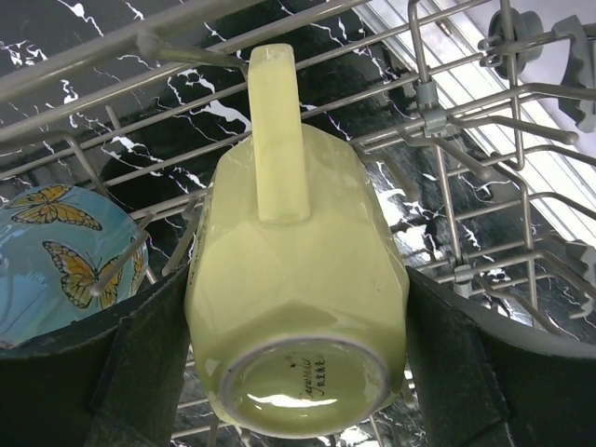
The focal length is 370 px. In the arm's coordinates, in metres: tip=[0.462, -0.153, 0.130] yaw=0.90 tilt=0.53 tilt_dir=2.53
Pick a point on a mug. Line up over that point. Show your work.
Mug: at (299, 284)
Where the gripper would land: (297, 274)
Gap right in the image: about 0.003 m
Gap up in the image: about 0.022 m, ignoring height (the point only appears below the landing spot because of the viewpoint)
Image right, in the arm's axes = (cos(yaw), sin(yaw)) = (cos(0.90), sin(0.90)) = (0.622, 0.783)
Image up, in the arm's axes = (-sin(yaw), cos(yaw)) = (-0.783, 0.622)
Move = gap right * image right + gap up * image up = 0.003 * (0.622, 0.783) + 0.022 * (-0.783, 0.622) = (-0.015, 0.016) m
New position = tip + move = (0.462, -0.153) + (-0.015, 0.016) = (0.447, -0.137) m
Length of the move = sqrt((-0.015)^2 + 0.016^2) = 0.022 m
Lined up already (within 0.02 m)? 0.022 >= 0.02, so no
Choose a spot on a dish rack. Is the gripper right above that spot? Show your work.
Dish rack: at (423, 130)
Where the gripper would land: (297, 274)
Gap right in the image: about 0.067 m
Gap up in the image: about 0.051 m
Image right, in the arm's axes = (cos(yaw), sin(yaw)) = (cos(0.90), sin(0.90)) = (0.622, 0.783)
Image up, in the arm's axes = (-sin(yaw), cos(yaw)) = (-0.783, 0.622)
Move = gap right * image right + gap up * image up = 0.067 * (0.622, 0.783) + 0.051 * (-0.783, 0.622) = (0.002, 0.084) m
New position = tip + move = (0.462, -0.153) + (0.002, 0.084) = (0.464, -0.069) m
Length of the move = sqrt(0.002^2 + 0.084^2) = 0.084 m
Lined up (within 0.02 m)? 0.084 >= 0.02, so no
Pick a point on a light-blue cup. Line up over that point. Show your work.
Light-blue cup: at (65, 233)
Where the gripper would land: (297, 274)
Gap right in the image: about -0.112 m
Gap up in the image: about 0.008 m
Image right, in the arm's axes = (cos(yaw), sin(yaw)) = (cos(0.90), sin(0.90)) = (0.622, 0.783)
Image up, in the arm's axes = (-sin(yaw), cos(yaw)) = (-0.783, 0.622)
Move = gap right * image right + gap up * image up = -0.112 * (0.622, 0.783) + 0.008 * (-0.783, 0.622) = (-0.076, -0.083) m
New position = tip + move = (0.462, -0.153) + (-0.076, -0.083) = (0.386, -0.236) m
Length of the move = sqrt((-0.076)^2 + (-0.083)^2) = 0.113 m
Lined up already (within 0.02 m)? 0.113 >= 0.02, so no
